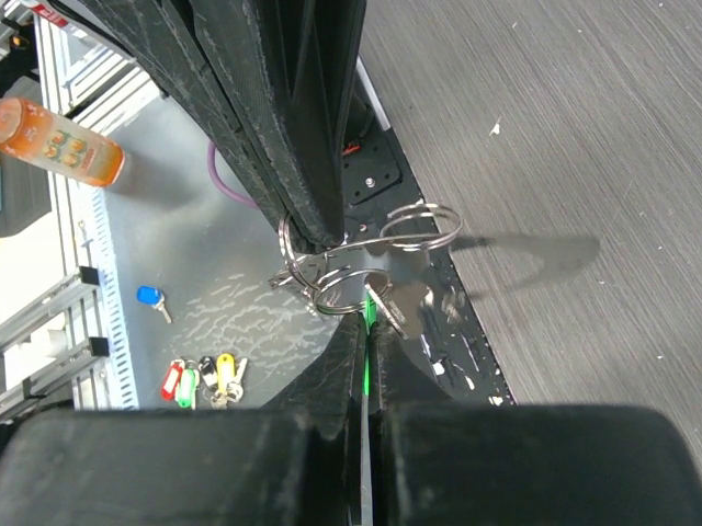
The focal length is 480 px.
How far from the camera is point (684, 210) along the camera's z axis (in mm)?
393

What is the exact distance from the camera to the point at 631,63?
1.441 ft

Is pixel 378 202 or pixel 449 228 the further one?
pixel 378 202

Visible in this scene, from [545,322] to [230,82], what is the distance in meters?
0.395

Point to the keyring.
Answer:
(316, 276)

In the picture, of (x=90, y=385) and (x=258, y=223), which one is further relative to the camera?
(x=90, y=385)

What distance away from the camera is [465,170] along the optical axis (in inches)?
19.57

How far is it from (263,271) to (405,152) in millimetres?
223

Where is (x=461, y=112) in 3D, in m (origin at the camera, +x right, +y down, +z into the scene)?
(0.121, -0.164, 0.513)

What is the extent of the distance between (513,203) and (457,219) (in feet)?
0.192

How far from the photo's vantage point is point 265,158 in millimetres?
115

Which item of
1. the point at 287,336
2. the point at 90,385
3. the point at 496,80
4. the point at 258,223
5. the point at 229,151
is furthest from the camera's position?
the point at 90,385

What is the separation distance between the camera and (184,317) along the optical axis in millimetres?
639

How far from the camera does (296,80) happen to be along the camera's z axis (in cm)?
11.5

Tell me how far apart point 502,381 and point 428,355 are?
0.077 m

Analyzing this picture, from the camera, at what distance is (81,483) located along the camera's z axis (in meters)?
0.032

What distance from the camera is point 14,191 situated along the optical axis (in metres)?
2.424

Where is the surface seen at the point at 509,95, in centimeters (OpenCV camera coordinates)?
(16.7, -17.6, 49.1)
